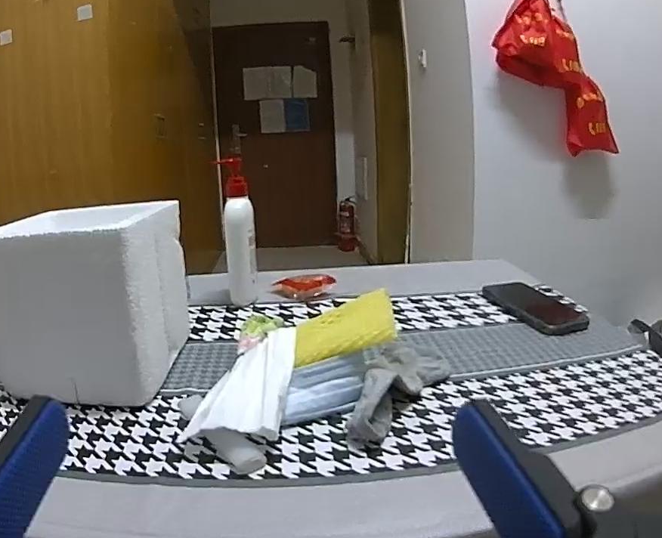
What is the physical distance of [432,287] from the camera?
0.694m

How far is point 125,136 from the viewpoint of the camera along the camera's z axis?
5.353ft

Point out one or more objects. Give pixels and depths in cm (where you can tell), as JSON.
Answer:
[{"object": "small red packet", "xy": [304, 286], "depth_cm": 64.3}, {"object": "white pump bottle", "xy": [240, 248], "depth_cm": 60.6}, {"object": "red bags", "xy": [558, 63], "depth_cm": 133.9}, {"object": "open white foam box", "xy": [78, 313], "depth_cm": 34.1}, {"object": "yellow mesh foam sleeve", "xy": [346, 335]}, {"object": "folded white cloth", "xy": [252, 396], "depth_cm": 33.7}]

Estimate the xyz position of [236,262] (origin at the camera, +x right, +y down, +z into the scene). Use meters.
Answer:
(-0.126, -0.009, 0.610)

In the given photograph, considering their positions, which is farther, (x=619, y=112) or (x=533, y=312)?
(x=619, y=112)

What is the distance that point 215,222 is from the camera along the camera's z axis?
3775 millimetres

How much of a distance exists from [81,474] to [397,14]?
2.641m

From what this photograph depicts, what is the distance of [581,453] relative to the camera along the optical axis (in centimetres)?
29.7

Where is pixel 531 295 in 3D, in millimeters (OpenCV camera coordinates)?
(282, 36, 604)

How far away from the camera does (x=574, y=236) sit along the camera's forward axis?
1.633 m

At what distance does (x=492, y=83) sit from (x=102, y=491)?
161.2cm

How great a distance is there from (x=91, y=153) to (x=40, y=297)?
1.382m

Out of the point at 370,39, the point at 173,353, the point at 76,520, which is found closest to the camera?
the point at 76,520

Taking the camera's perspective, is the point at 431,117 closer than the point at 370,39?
Yes

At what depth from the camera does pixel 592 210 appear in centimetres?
161.3

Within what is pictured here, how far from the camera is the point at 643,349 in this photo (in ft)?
1.470

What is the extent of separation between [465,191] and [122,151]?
1295 millimetres

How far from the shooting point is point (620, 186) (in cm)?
160.1
